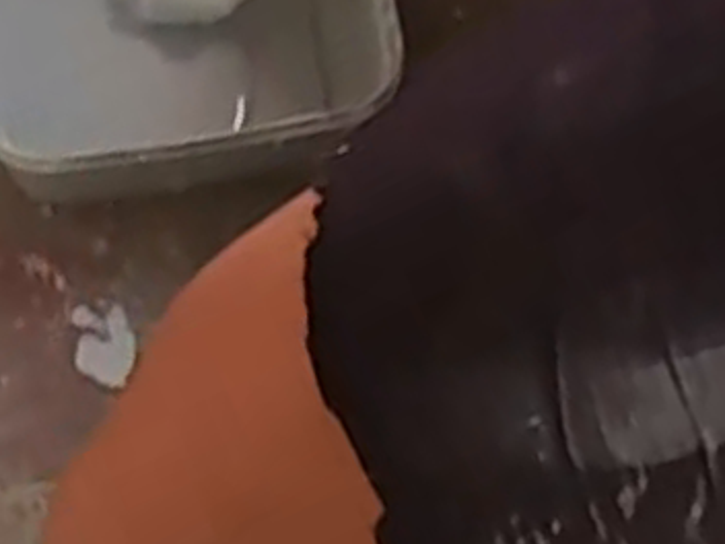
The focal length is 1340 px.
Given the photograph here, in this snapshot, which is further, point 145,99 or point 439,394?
point 145,99

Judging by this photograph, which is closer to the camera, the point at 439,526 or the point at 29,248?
the point at 439,526

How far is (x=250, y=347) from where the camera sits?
0.390 metres

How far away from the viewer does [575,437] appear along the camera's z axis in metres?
0.347

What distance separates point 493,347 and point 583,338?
2.5cm

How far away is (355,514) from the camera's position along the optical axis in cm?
36.2

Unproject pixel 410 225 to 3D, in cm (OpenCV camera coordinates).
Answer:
(1.3, -1.3, 38.3)

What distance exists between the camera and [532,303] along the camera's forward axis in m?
0.360

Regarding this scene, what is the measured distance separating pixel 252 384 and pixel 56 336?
0.271 meters

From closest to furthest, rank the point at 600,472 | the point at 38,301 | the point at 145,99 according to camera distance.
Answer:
the point at 600,472
the point at 38,301
the point at 145,99

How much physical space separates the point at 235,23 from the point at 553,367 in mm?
343

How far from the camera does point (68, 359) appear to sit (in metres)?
0.628

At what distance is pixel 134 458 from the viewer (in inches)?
15.71

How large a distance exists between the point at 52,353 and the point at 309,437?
0.960 ft

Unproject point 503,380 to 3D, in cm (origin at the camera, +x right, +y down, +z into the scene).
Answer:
(3.7, 2.8, 35.6)

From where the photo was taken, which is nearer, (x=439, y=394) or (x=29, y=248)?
(x=439, y=394)

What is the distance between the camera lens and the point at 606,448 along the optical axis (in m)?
0.347

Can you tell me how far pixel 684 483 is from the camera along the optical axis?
1.136 ft

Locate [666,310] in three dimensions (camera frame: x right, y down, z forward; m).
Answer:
(0.077, 0.010, 0.349)

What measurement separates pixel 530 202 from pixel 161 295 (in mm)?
307

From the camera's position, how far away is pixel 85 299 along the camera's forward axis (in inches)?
24.89

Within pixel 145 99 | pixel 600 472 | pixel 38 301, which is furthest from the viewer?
pixel 145 99

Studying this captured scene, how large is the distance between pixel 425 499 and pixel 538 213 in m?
0.083
